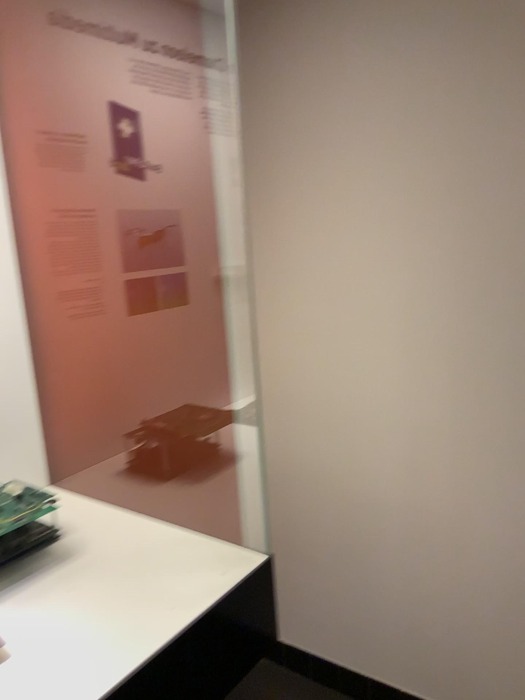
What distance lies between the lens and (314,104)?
1480 millimetres

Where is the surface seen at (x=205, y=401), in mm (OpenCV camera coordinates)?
(-166, 176, 1711)

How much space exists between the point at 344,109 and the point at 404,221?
0.32 m

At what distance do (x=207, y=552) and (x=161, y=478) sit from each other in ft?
1.38

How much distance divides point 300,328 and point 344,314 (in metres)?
0.15

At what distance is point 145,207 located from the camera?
1476 millimetres

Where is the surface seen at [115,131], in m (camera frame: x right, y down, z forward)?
(-0.34, -0.49, 1.35)

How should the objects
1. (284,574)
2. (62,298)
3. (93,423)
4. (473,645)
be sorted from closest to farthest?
(62,298)
(93,423)
(473,645)
(284,574)

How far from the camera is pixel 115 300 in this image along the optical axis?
4.63ft

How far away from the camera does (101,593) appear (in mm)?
827

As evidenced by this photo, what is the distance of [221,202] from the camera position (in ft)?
4.09

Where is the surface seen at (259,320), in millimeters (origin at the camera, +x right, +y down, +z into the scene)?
(-5, -65, 1675)

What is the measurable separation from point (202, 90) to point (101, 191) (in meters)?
0.46

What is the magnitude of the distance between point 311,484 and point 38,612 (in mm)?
1033

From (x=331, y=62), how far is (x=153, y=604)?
1.28 m

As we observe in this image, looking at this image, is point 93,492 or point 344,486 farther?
point 344,486

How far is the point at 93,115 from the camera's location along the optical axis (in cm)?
129

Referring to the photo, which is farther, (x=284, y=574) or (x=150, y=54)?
(x=284, y=574)

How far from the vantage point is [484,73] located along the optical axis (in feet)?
4.06

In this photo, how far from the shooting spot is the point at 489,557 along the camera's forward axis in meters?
1.44

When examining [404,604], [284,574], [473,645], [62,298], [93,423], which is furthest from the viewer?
[284,574]

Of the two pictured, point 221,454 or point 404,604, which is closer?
point 221,454

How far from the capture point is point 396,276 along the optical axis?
1444 mm
